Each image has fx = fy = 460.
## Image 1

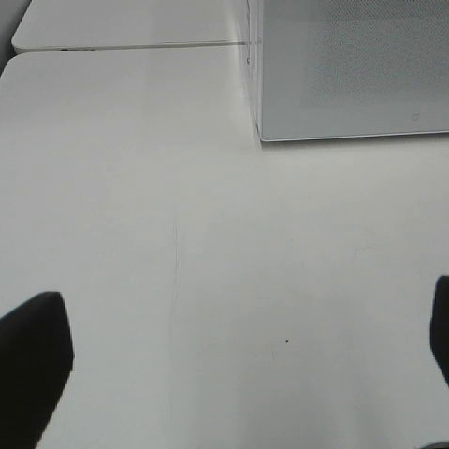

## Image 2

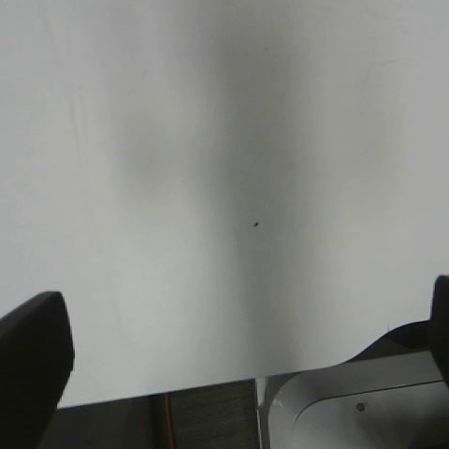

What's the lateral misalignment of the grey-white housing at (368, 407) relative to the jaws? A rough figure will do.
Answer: 8 centimetres to the right
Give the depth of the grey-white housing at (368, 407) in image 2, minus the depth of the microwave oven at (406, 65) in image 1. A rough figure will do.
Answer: -14 centimetres
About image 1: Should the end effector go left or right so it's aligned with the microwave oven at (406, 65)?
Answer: right
